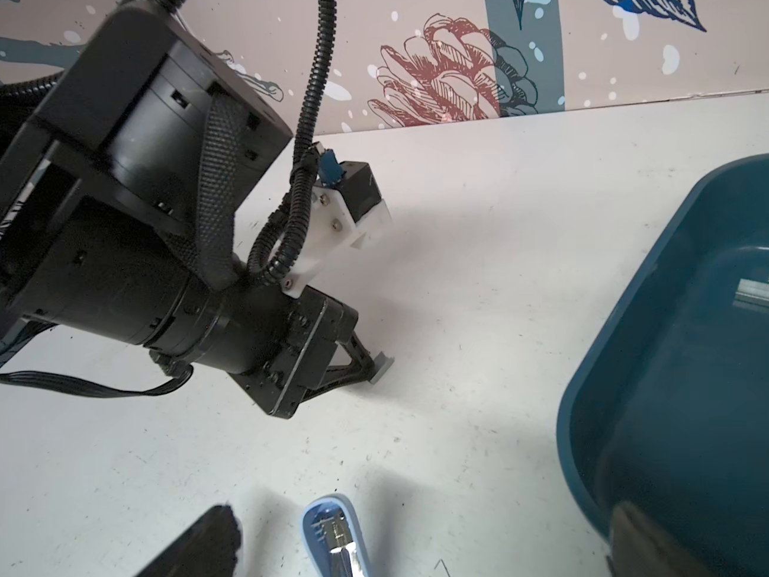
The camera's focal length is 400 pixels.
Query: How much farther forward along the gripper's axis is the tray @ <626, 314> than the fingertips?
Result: Estimated 0.116 meters.
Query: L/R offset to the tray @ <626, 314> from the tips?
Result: 0.106 meters to the right or so.
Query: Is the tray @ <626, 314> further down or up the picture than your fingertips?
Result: The tray @ <626, 314> is further up in the picture.
